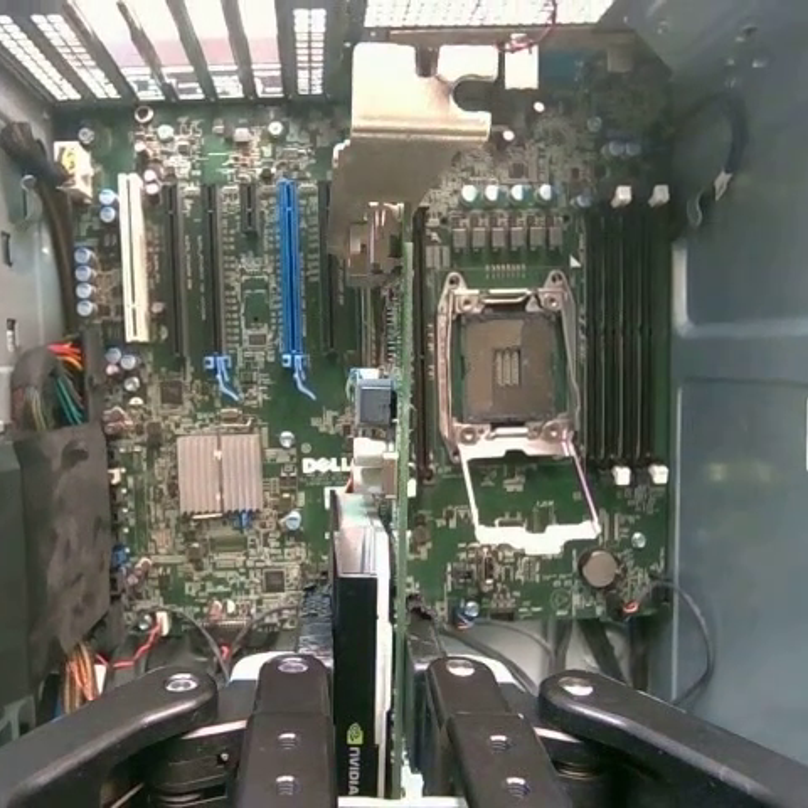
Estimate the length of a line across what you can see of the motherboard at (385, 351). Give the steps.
True span ≈ 30.4 cm
Endpoints: (108, 377), (668, 325)
Span in the image = sqrt((668 - 108)^2 + (377 - 325)^2) = 562 px
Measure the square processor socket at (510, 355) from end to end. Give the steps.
True span ≈ 6.0 cm
Endpoints: (510, 312), (510, 423)
Span in the image = 423 - 312 = 111 px
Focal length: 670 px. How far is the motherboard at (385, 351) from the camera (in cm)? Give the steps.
Distance from the camera = focal length * true span / span in the image = 670 * 30.4 / 562 = 36.2 cm
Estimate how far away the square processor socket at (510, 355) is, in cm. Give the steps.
Distance from the camera = focal length * true span / span in the image = 670 * 6.0 / 111 = 36.2 cm
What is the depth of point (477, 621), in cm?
34.6
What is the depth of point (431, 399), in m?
0.36
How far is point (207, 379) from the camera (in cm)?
35.7
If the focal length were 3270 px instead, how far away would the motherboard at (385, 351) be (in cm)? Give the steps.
Distance from the camera = focal length * true span / span in the image = 3270 * 30.4 / 562 = 176.9 cm
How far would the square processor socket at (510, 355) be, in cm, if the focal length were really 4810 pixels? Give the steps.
Distance from the camera = focal length * true span / span in the image = 4810 * 6.0 / 111 = 260.0 cm
